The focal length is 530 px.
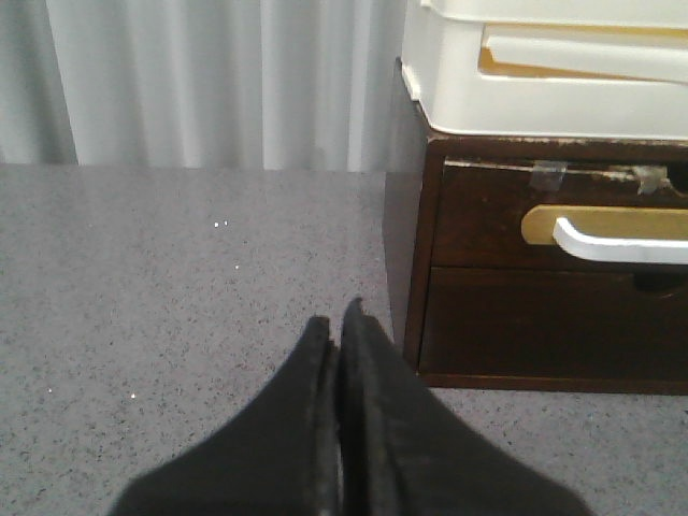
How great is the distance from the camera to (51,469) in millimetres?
353

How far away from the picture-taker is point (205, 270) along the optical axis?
0.562m

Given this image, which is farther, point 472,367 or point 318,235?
point 318,235

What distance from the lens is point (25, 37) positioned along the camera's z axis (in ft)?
2.345

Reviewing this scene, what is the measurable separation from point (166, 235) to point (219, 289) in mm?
136

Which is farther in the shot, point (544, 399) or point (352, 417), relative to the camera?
point (544, 399)

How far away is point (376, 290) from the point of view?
534mm

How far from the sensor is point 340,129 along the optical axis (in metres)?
0.784

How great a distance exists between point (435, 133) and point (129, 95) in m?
0.568

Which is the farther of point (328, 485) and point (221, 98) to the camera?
point (221, 98)

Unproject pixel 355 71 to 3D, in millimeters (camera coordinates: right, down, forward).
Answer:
(14, -228, 739)

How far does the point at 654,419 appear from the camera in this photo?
39.7 centimetres

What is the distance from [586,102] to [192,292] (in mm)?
387

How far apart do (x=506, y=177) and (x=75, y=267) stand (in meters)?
0.457

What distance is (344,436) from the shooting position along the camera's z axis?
3.88 inches

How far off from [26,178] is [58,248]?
22.8 cm

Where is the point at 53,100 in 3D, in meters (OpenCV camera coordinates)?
(-0.421, -0.193, 0.767)

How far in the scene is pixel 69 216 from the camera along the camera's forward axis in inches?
26.01

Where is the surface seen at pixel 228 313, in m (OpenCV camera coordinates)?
(-0.110, 0.075, 0.500)

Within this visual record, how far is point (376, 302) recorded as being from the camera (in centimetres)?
51.6

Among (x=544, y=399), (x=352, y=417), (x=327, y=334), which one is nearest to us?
(x=352, y=417)

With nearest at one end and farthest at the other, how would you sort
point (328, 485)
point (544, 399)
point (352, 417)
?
point (328, 485), point (352, 417), point (544, 399)

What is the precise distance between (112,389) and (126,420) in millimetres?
37
